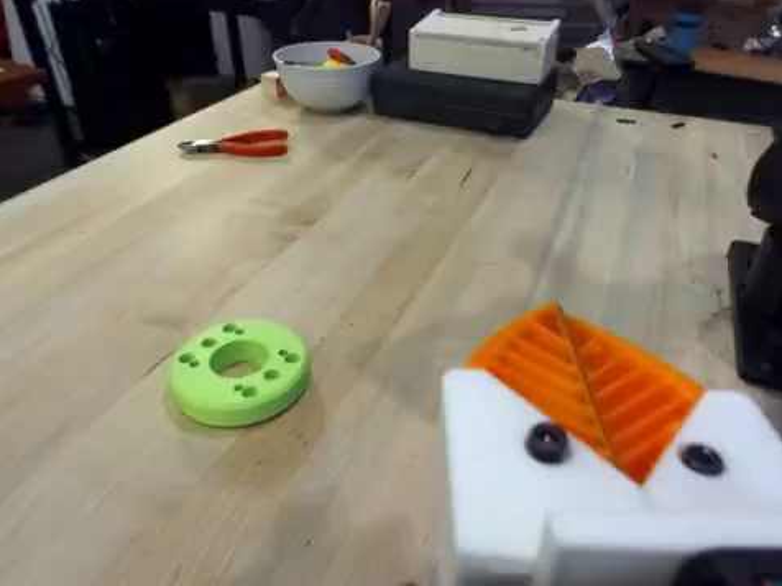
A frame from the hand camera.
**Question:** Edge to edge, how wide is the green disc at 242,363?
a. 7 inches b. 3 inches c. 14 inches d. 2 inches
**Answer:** b

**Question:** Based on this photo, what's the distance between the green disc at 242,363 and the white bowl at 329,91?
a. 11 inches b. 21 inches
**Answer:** b

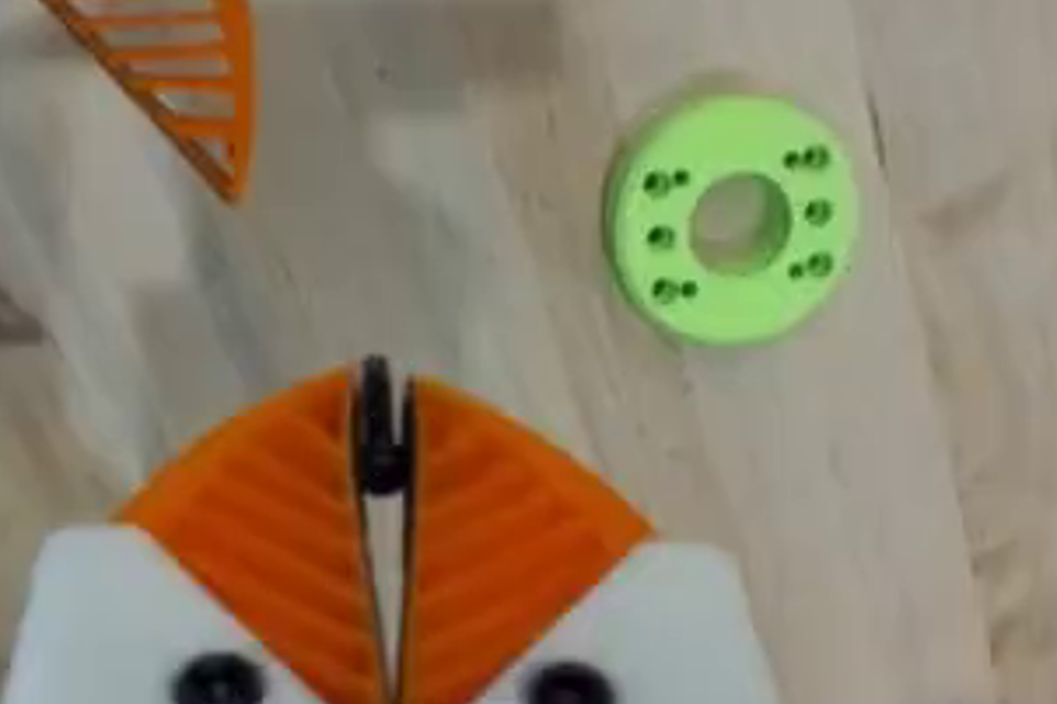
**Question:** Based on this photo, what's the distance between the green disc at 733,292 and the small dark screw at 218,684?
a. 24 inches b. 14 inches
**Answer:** b

